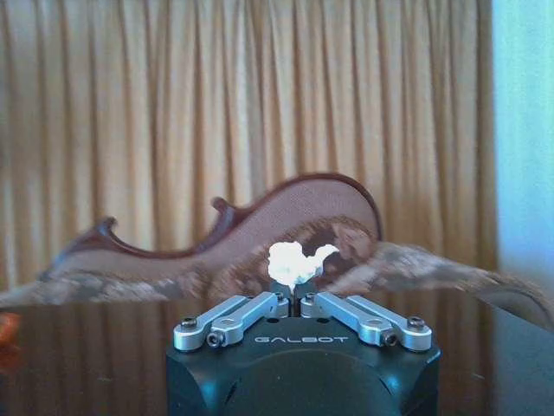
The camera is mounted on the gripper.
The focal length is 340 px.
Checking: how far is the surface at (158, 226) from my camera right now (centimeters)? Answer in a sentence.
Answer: The distance between the lens and the surface at (158, 226) is 220.9 cm.
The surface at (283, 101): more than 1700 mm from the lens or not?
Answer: Yes
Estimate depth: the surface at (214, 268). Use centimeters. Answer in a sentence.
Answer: The depth of the surface at (214, 268) is 157.3 cm.
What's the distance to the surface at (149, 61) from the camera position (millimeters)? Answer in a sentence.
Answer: The surface at (149, 61) sits 2170 mm from the camera.
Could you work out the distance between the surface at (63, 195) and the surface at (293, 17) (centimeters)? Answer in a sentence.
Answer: The distance from the surface at (63, 195) to the surface at (293, 17) is 190.2 cm.
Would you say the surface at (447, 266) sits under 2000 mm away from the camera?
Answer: Yes
